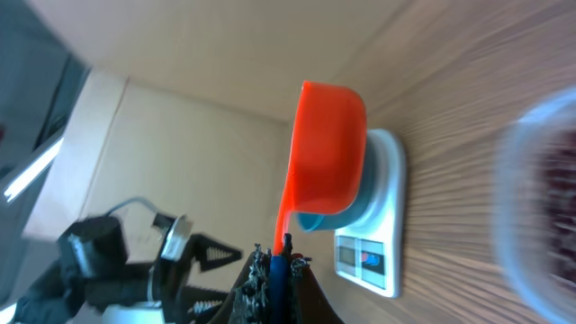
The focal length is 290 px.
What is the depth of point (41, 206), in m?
1.04
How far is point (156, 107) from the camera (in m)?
1.11
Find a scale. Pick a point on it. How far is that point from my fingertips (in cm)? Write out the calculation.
Where the fingertips would meet: at (284, 268), depth ~ 9.5 cm
Scale: at (369, 239), depth ~ 38.6 cm
Forward = object depth - fingertip depth = 38.6 - 9.5 = 29.1 cm
Right of the fingertips ~ 11.1 cm
Down from the fingertips ~ 7.0 cm
Total distance = sqrt(forward**2 + right**2 + down**2) = sqrt(29.1**2 + 11.1**2 + 7.0**2) = 31.9 cm
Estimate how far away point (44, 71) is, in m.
2.77
